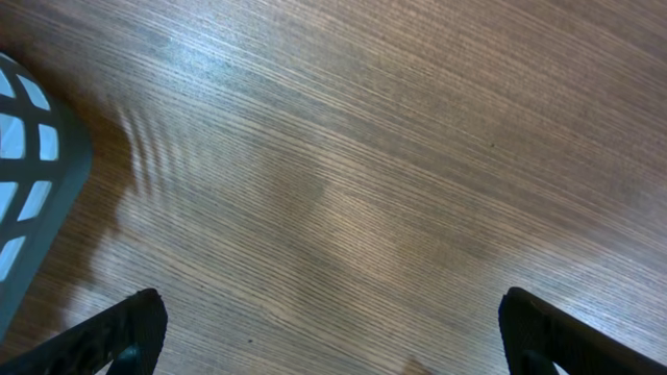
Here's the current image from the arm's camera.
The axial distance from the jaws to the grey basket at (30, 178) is 7.0 cm.
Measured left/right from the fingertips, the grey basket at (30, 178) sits 14.0 cm to the left.
